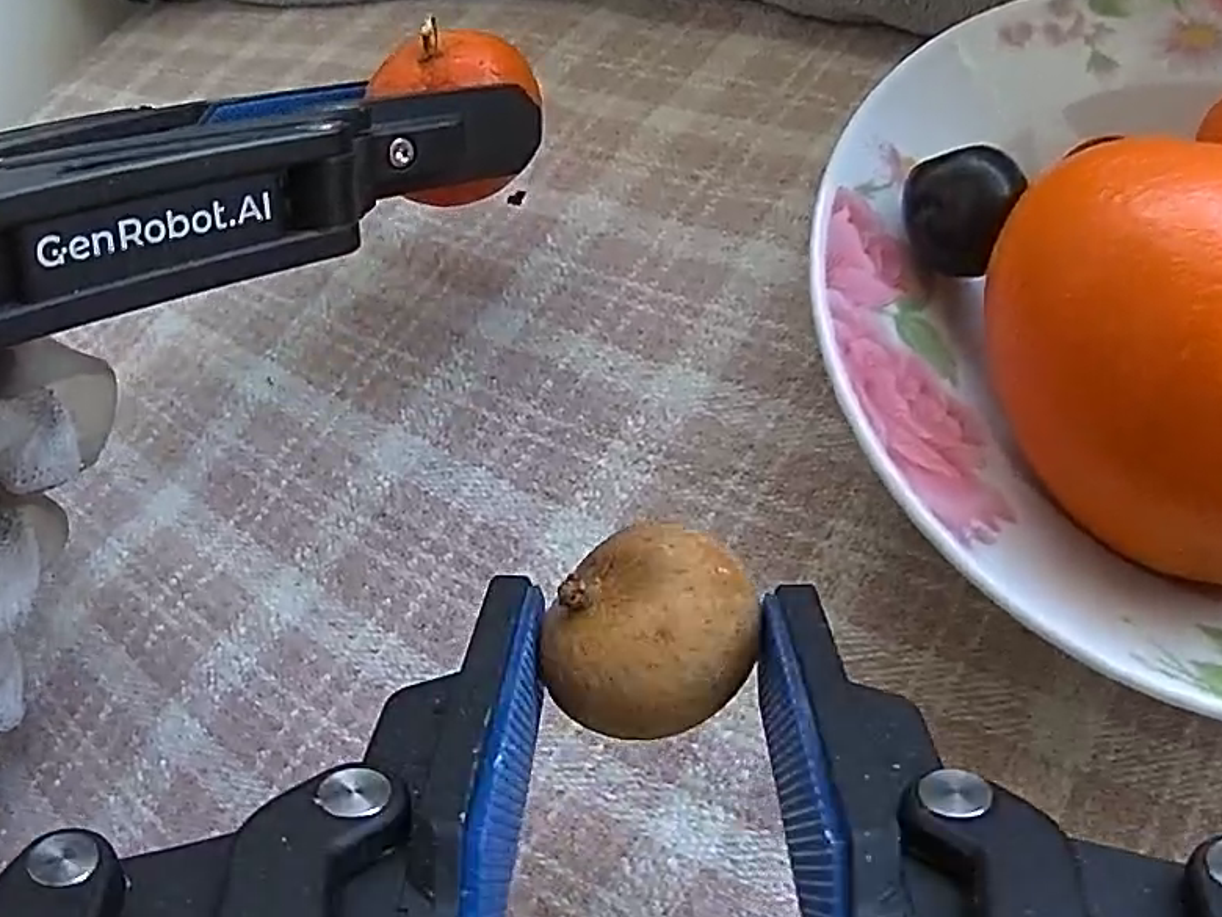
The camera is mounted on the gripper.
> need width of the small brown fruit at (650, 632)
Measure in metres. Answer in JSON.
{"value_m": 0.028}
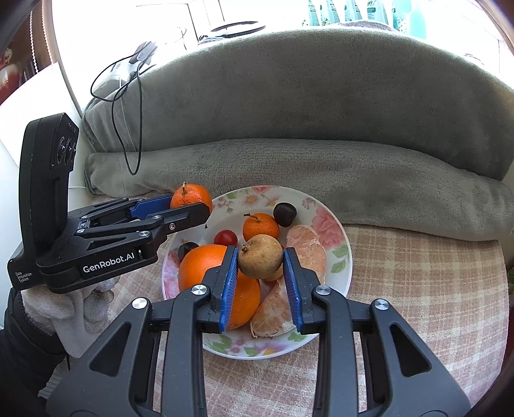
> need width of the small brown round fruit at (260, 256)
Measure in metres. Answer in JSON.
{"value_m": 0.026}
